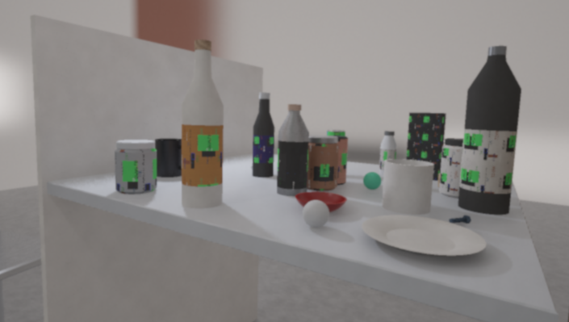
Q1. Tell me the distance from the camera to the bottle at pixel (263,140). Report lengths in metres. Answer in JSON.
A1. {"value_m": 0.92}

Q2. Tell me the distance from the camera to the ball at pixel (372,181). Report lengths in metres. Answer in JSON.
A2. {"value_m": 0.80}

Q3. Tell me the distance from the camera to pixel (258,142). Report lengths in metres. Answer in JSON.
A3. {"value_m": 0.92}

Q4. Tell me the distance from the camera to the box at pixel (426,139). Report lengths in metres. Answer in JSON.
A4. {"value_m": 0.97}

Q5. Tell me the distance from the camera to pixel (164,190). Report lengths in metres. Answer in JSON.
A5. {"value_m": 0.75}

